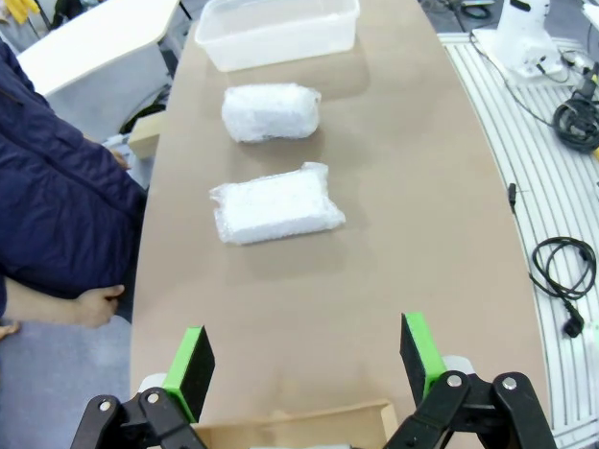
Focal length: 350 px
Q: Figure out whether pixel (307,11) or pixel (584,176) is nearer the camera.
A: Pixel (584,176)
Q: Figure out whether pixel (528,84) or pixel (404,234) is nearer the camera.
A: Pixel (404,234)
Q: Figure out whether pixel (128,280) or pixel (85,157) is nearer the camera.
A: Pixel (85,157)
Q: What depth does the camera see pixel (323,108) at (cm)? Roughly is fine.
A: Approx. 60 cm
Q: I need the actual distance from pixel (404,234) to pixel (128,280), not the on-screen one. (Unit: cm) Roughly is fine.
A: Approx. 56 cm
